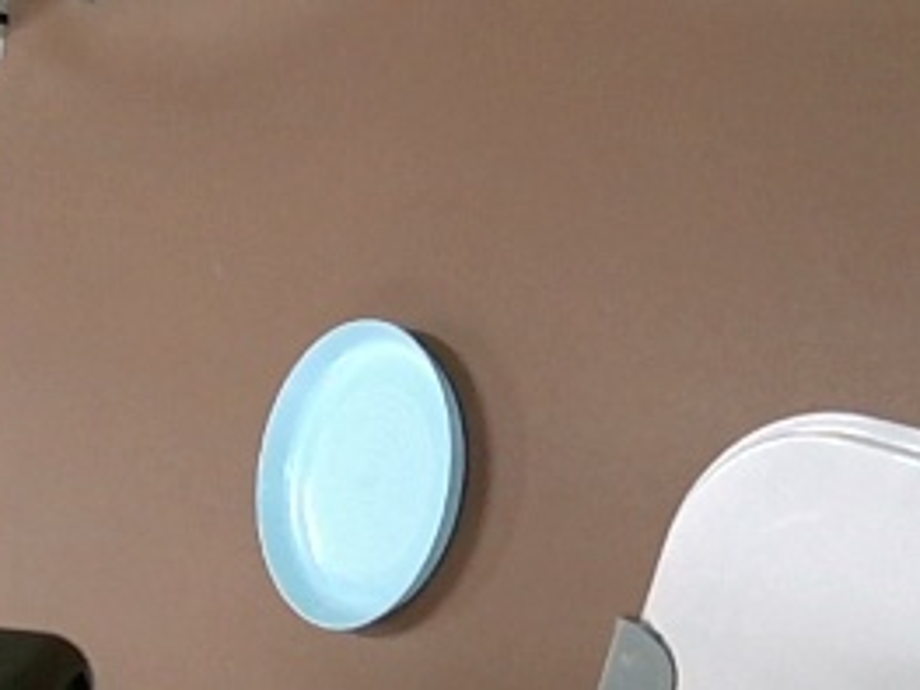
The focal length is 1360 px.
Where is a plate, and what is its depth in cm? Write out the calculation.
Pixel: (358, 478)
Edges: (360, 320), (360, 625)
Size in pixels = 625 - 320 = 305 px
Actual size ≈ 18.3 cm
Depth = focal length × actual size / size in pixels = 1360 × 18.3 / 305 = 81.6 cm
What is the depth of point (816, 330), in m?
0.599
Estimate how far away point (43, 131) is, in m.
1.234
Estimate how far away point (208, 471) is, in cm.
96.2
